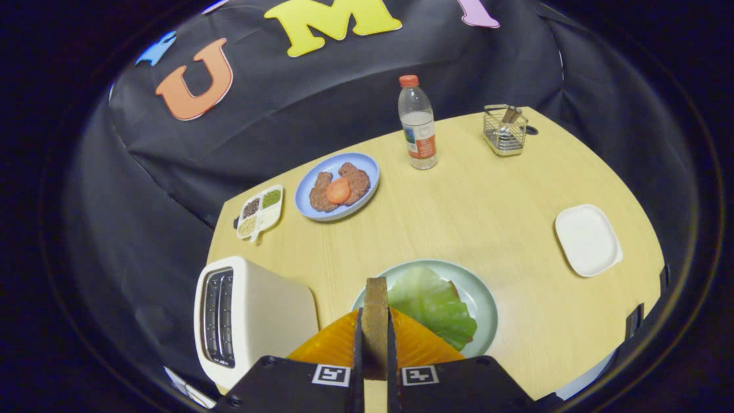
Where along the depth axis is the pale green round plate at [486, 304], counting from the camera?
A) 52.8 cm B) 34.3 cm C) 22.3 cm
C

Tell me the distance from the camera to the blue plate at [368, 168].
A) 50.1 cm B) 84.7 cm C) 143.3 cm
A

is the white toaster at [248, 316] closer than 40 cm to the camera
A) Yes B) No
A

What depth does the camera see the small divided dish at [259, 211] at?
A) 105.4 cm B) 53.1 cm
B

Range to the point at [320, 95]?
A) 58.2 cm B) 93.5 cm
A

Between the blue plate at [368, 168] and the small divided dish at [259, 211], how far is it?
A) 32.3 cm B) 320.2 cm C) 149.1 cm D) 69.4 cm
A

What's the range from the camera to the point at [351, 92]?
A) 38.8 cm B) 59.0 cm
B

